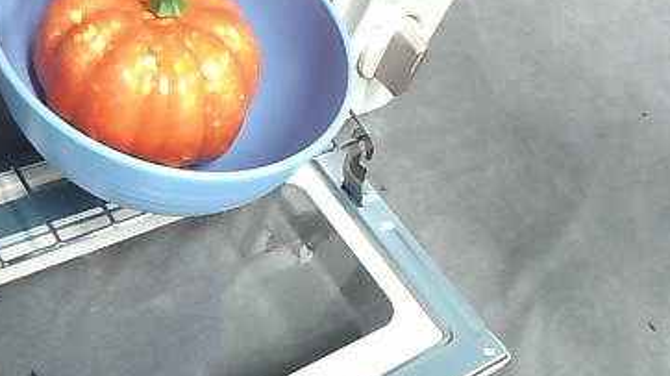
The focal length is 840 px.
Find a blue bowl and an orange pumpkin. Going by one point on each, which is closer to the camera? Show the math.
Blue bowl: at (306, 60), depth ≈ 34.9 cm
Orange pumpkin: at (148, 56), depth ≈ 29.9 cm
Comparison: 29.9 < 34.9
Closer to the camera: orange pumpkin
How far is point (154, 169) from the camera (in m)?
0.278
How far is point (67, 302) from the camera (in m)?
0.390
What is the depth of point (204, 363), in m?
0.392
